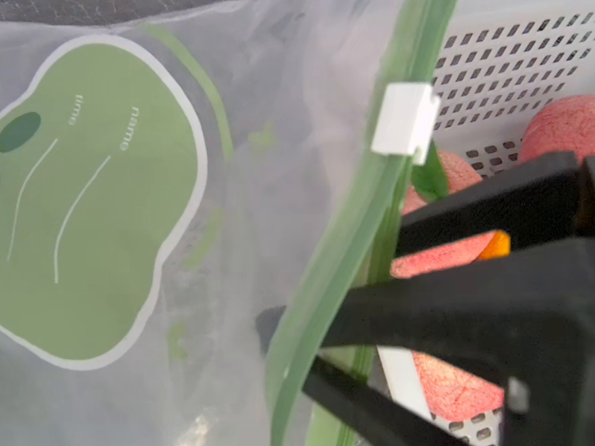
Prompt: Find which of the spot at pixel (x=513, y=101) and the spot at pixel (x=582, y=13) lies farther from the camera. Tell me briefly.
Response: The spot at pixel (x=513, y=101), I'd say.

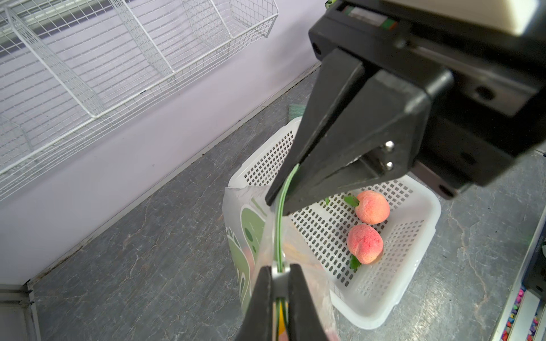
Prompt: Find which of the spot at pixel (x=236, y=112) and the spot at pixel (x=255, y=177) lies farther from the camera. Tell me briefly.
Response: The spot at pixel (x=236, y=112), I'd say.

